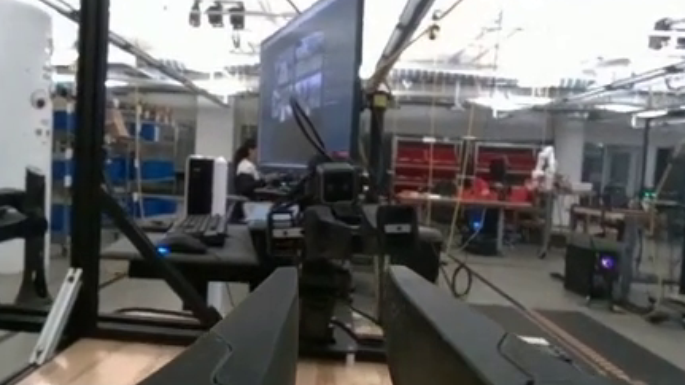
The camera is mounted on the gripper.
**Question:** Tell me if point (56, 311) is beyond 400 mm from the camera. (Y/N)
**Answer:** Y

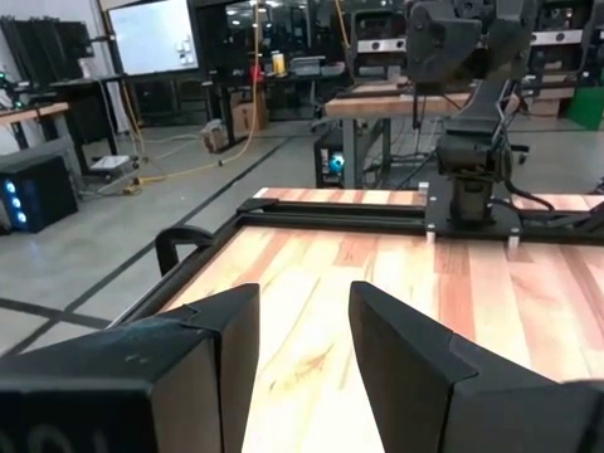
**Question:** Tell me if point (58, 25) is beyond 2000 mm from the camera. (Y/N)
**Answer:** Y

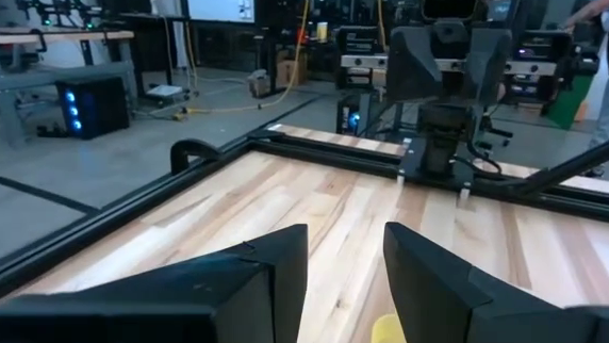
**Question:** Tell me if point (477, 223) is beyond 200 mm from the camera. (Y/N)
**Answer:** Y

